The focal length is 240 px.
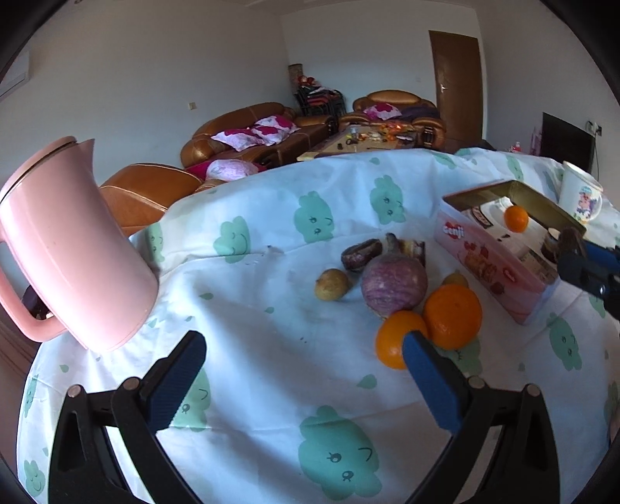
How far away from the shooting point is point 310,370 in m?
0.153

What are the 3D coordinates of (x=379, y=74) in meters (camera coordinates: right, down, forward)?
(1.324, -3.290, 2.945)

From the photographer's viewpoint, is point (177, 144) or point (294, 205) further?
point (177, 144)

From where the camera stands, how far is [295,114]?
3.268 meters

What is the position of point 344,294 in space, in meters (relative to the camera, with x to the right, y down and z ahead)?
(0.034, 0.024, 0.193)

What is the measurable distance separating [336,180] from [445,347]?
0.705ft

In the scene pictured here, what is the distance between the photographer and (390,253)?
0.562 feet

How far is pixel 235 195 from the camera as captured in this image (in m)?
0.269

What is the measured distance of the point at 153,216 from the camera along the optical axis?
2.899ft

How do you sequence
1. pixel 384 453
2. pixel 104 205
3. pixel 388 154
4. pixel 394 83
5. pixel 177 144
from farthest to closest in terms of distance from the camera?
pixel 394 83 → pixel 177 144 → pixel 388 154 → pixel 104 205 → pixel 384 453

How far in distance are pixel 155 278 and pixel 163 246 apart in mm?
43

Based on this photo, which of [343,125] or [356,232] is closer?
[356,232]

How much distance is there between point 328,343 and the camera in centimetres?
16.9

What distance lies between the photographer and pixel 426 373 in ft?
0.254

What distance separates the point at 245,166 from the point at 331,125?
2568 millimetres

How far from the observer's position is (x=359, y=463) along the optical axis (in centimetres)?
9.7

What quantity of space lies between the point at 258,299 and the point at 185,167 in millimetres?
2517

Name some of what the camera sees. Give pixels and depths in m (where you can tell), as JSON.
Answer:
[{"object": "pink open tin box", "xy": [492, 264], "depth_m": 0.159}, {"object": "tall pink plastic kettle", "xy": [69, 248]}, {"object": "round purple fruit", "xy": [393, 285], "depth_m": 0.148}]
